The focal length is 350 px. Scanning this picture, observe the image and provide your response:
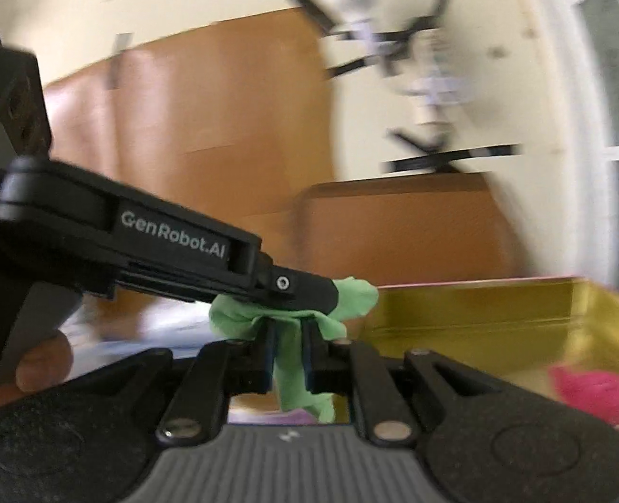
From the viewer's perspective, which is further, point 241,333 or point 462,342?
point 462,342

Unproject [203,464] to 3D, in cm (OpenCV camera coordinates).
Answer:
(-1.6, 3.4, 4.8)

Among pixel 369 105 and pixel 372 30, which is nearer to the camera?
pixel 372 30

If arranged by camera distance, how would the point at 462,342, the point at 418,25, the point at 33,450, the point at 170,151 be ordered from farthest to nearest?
the point at 170,151
the point at 418,25
the point at 462,342
the point at 33,450

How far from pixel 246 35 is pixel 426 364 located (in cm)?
62.1

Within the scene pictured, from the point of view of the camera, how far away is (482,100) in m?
0.517

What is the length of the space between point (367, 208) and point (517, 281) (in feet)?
0.813

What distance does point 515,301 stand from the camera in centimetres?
41.5

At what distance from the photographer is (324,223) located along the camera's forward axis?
539 mm

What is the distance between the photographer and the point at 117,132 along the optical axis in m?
0.586

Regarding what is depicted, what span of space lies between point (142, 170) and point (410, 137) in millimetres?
479

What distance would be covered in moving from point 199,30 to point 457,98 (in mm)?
466

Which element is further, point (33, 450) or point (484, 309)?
point (484, 309)

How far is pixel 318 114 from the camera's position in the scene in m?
0.546

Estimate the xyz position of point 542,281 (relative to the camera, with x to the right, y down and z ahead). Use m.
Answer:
(0.314, 0.042, 0.399)

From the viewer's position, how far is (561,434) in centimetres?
4.8

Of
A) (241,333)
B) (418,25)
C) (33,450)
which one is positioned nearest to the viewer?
(33,450)

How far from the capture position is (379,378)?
0.075 metres

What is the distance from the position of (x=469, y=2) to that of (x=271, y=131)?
45.7cm

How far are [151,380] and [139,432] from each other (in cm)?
1.8

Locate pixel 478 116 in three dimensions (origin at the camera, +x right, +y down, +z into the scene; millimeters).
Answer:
(290, -226, 522)

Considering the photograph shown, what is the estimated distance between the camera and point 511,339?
0.395m

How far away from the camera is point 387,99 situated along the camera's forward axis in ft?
1.755
